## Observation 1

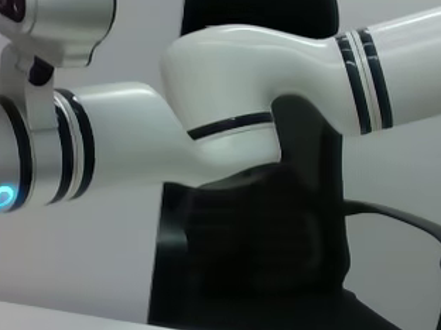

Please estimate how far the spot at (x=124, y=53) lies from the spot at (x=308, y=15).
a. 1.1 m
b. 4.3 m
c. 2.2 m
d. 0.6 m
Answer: a. 1.1 m
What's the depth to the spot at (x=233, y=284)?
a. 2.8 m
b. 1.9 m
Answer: b. 1.9 m
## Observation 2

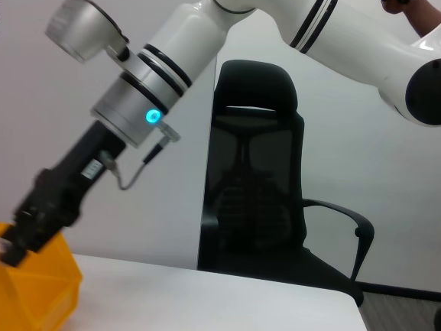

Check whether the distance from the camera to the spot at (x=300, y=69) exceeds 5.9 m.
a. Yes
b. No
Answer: b. No
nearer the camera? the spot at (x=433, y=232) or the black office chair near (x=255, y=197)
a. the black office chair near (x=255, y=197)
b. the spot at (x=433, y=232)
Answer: a. the black office chair near (x=255, y=197)
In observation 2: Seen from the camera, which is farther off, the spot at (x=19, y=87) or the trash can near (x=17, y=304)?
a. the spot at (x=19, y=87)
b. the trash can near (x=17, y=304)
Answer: a. the spot at (x=19, y=87)
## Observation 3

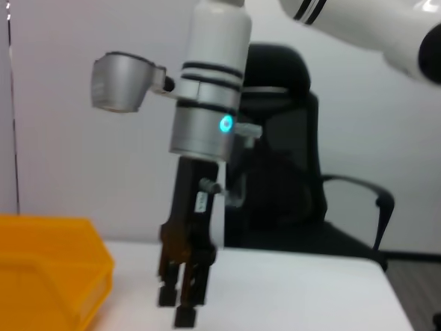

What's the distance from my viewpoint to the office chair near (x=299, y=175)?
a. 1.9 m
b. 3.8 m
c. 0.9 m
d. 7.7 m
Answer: a. 1.9 m
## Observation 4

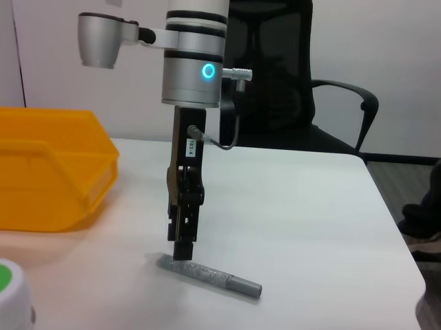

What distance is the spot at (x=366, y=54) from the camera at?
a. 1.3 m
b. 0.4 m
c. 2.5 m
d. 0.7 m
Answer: c. 2.5 m
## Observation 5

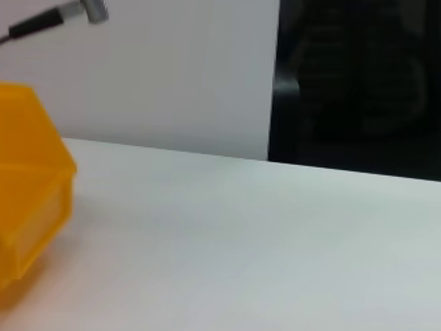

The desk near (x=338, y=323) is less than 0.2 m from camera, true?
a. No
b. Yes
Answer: a. No
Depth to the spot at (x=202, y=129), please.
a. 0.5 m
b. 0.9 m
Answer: b. 0.9 m
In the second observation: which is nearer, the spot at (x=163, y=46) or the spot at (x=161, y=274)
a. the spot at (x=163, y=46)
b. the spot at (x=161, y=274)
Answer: a. the spot at (x=163, y=46)
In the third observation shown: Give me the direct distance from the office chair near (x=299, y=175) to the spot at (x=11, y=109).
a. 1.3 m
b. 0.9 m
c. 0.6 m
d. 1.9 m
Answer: a. 1.3 m
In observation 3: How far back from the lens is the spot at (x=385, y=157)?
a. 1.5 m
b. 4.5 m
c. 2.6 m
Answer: c. 2.6 m
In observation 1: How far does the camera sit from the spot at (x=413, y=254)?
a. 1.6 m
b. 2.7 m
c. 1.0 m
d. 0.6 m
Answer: b. 2.7 m
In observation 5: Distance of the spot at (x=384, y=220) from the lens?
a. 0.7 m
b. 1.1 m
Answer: a. 0.7 m
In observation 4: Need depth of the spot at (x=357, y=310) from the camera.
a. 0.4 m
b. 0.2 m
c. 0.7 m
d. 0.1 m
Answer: a. 0.4 m
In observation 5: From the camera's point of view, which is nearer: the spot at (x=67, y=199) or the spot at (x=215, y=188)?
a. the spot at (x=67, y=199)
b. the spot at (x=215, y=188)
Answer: a. the spot at (x=67, y=199)
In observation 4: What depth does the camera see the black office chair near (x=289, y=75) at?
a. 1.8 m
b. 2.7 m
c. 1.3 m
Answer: a. 1.8 m
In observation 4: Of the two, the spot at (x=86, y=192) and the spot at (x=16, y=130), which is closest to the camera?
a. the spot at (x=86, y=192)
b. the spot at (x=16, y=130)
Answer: a. the spot at (x=86, y=192)
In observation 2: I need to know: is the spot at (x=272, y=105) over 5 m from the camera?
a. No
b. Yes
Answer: a. No
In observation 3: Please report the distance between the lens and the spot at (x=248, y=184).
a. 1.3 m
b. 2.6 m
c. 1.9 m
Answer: c. 1.9 m
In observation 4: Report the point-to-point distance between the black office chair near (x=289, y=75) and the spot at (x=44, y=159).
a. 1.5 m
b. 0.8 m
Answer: a. 1.5 m
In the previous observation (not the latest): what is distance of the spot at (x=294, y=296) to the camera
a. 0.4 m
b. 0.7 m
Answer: a. 0.4 m
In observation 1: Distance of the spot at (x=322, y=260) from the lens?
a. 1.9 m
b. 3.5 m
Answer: a. 1.9 m
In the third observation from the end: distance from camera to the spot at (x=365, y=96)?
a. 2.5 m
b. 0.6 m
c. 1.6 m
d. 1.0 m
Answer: a. 2.5 m
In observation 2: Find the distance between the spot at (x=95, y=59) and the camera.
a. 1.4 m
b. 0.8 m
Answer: b. 0.8 m
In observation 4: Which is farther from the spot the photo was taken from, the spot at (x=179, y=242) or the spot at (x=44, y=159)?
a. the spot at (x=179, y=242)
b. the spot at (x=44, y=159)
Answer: b. the spot at (x=44, y=159)
